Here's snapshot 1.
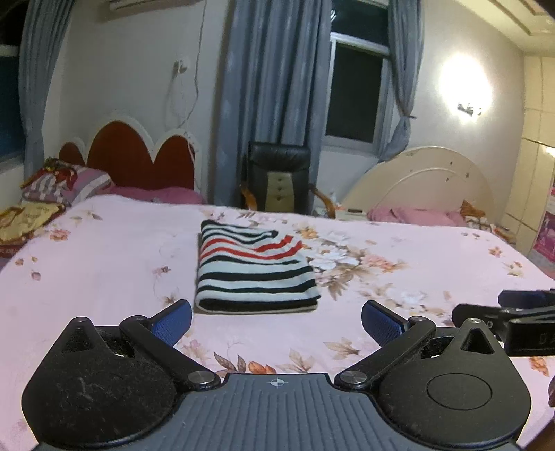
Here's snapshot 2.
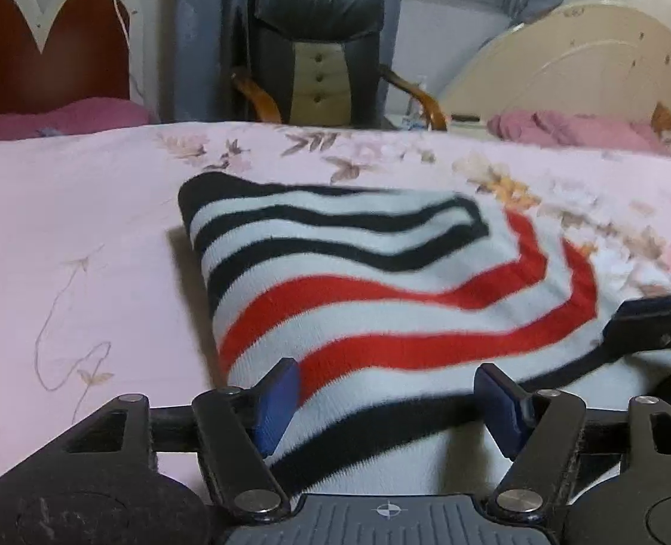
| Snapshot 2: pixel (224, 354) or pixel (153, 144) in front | pixel (224, 354) |
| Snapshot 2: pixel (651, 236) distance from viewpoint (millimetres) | 385 |
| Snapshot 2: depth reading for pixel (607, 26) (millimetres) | 1546 |
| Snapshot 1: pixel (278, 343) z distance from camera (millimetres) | 400 |
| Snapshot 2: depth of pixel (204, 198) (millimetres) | 247 |
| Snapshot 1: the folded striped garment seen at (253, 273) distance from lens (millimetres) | 484 |
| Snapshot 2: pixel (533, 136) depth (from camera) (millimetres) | 1627 |
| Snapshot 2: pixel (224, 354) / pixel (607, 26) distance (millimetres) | 2194 |
